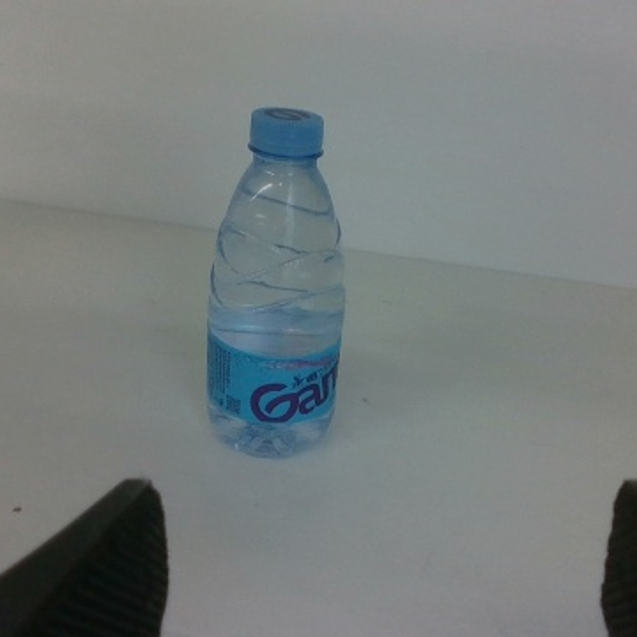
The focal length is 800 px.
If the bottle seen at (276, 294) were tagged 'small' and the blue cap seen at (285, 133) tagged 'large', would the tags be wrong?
Yes
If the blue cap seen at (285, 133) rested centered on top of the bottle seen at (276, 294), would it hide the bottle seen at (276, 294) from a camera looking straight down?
No
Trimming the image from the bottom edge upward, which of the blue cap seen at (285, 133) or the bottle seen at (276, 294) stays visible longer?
The blue cap
